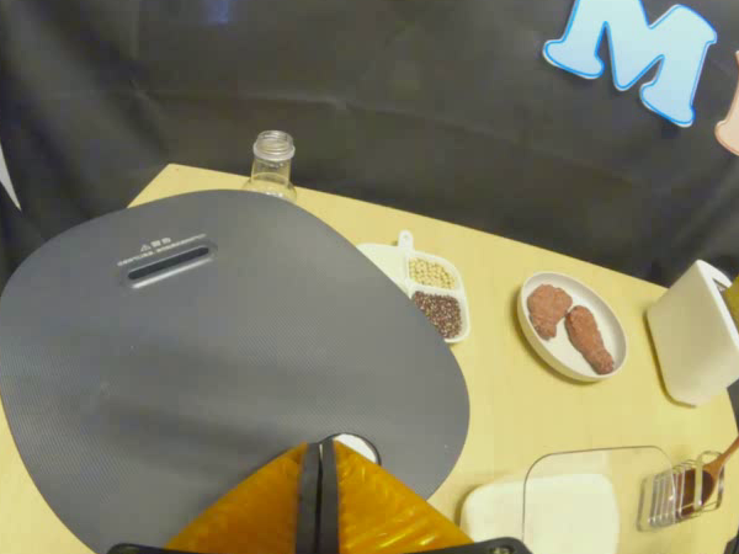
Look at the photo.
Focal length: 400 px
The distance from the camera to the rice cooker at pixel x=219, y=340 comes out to 0.188 meters.
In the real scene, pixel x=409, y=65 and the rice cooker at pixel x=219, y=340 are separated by 0.591 meters, point to point.
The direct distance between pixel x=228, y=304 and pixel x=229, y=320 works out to 0.012 meters.
